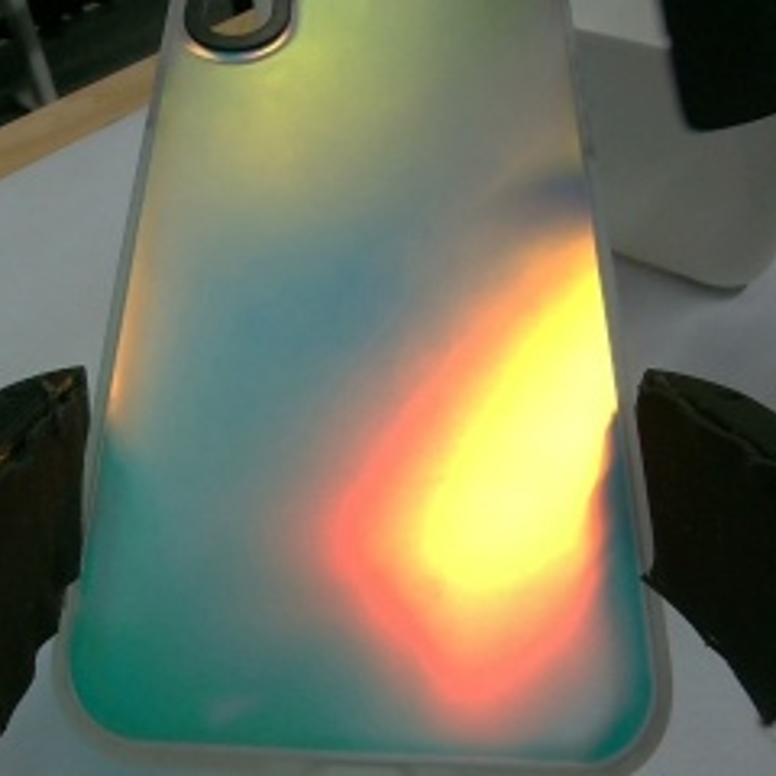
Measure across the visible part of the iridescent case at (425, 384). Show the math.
True size ≈ 6.6 cm
Edge pixels: (101, 384), (612, 384)
Size in pixels = 612 - 101 = 511 px
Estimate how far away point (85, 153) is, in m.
0.41
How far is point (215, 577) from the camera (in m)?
0.08
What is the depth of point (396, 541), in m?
0.08
